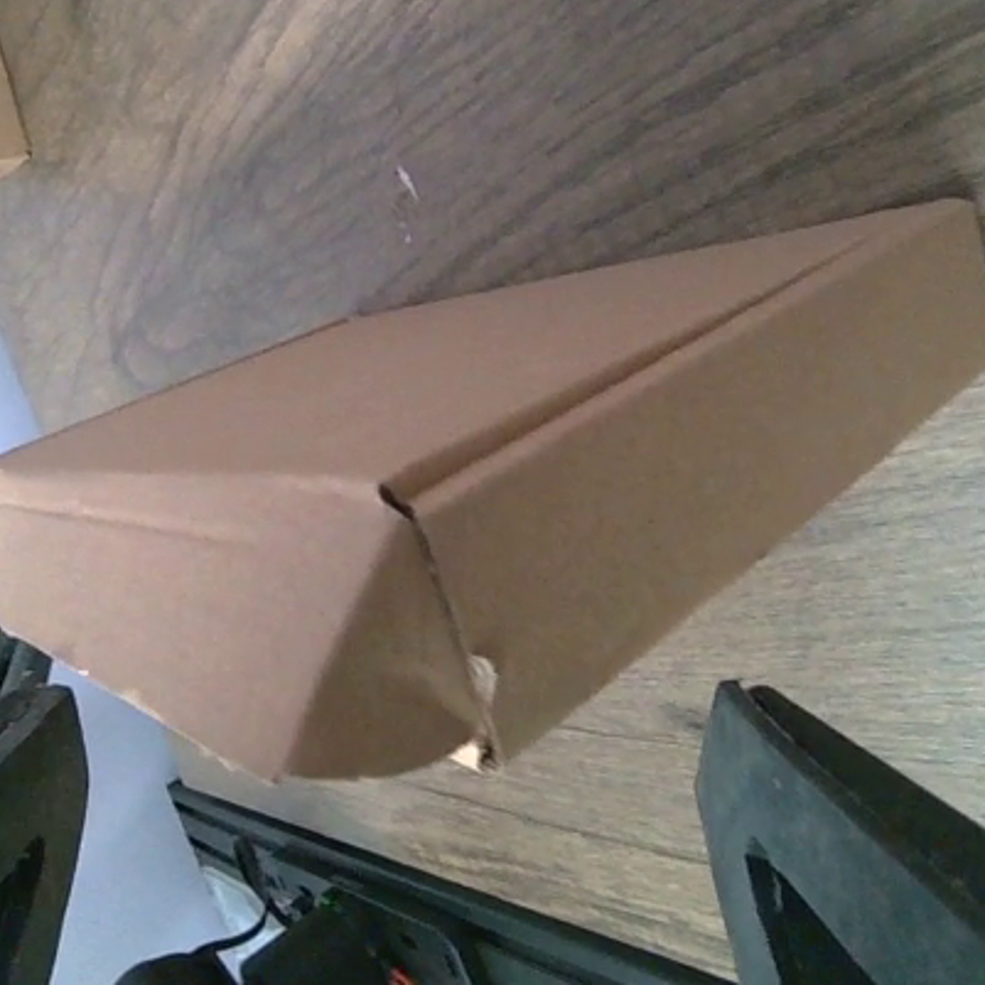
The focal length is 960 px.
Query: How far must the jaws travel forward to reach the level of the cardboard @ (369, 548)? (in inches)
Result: 0.3 inches
